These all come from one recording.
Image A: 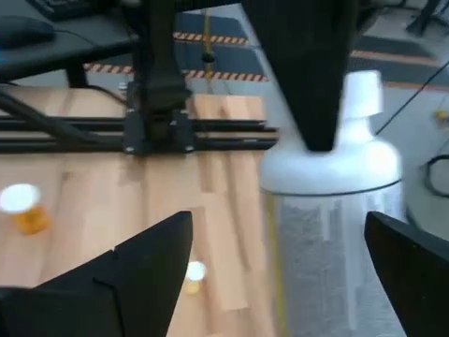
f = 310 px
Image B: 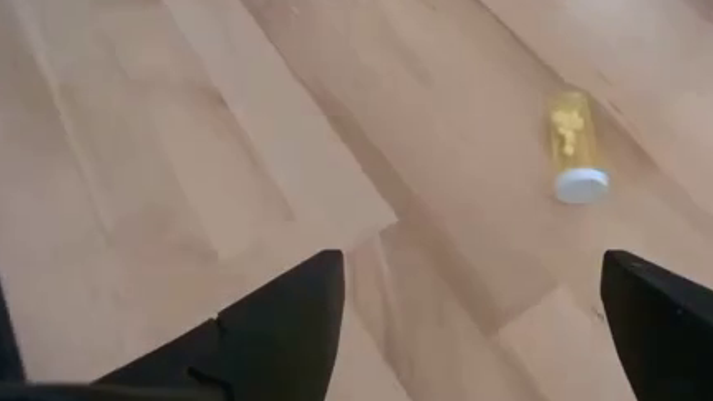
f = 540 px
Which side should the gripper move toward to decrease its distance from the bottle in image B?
right
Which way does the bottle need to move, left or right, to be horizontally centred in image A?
left
